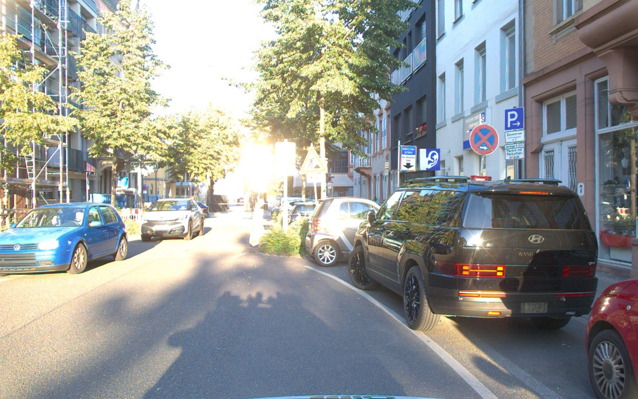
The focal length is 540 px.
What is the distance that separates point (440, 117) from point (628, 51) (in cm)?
1370

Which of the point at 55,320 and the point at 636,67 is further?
the point at 636,67

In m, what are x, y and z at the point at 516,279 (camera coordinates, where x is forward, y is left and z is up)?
(5.39, -1.93, -0.79)

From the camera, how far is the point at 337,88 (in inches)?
626

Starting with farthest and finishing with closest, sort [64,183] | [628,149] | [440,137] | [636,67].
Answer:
[64,183] → [440,137] → [628,149] → [636,67]

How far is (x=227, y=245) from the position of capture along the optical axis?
18427 mm

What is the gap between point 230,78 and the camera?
58.6ft

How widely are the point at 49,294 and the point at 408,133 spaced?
21781mm

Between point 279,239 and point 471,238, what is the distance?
1063cm

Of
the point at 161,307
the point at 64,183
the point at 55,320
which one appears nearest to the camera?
the point at 55,320

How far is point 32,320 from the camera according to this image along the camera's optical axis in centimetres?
675

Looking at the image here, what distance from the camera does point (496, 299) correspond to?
5.41 m

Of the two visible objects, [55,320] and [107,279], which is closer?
[55,320]

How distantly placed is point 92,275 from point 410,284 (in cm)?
724

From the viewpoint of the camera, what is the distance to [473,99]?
1862 cm

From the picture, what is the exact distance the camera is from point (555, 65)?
42.1 ft

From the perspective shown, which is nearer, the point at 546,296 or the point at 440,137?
the point at 546,296

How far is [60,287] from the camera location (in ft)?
30.4

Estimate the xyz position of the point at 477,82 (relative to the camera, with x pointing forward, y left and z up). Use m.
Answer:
(18.38, -5.26, 3.70)

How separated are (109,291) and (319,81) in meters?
10.1

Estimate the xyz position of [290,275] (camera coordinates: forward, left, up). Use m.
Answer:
(10.77, 0.68, -1.51)

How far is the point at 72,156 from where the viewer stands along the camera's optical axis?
35.1 meters

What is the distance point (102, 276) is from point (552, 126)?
11304mm
